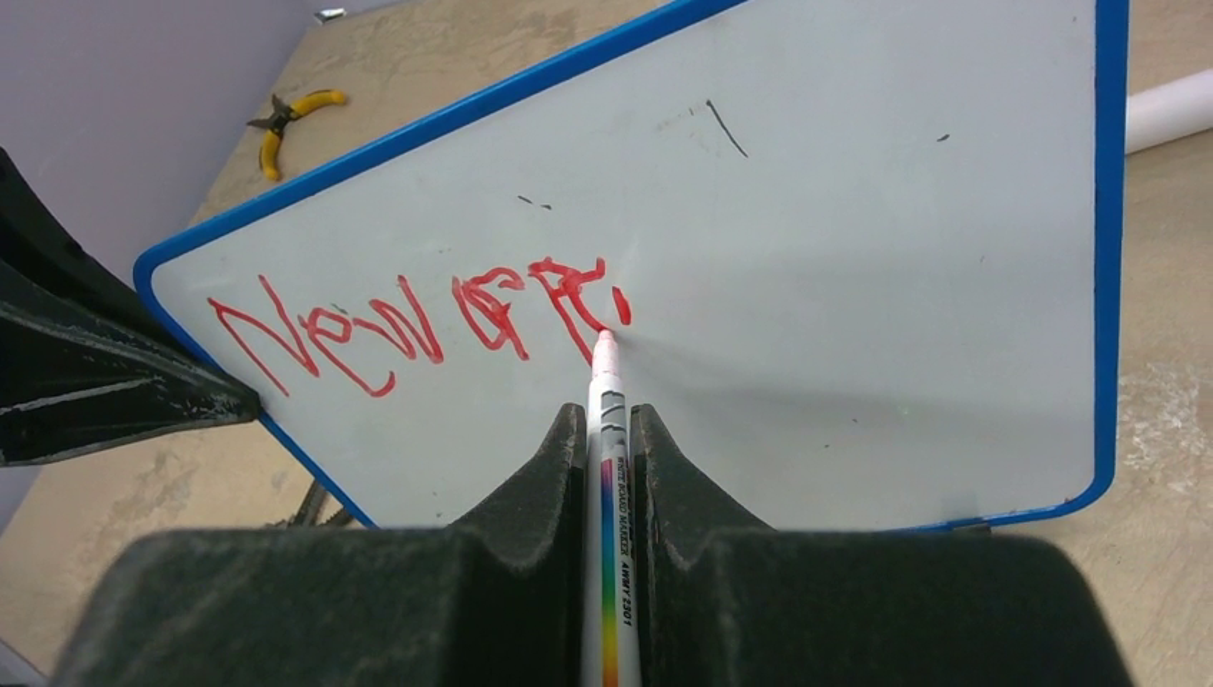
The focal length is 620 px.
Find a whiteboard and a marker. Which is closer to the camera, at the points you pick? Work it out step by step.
Whiteboard: pixel (794, 175), depth ≈ 16.3 cm
Marker: pixel (608, 630), depth ≈ 9.4 cm
Compare the depths: 9.4 < 16.3
Answer: marker
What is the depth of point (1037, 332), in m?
0.182
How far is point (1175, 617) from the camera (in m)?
0.218
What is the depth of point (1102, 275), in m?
0.169
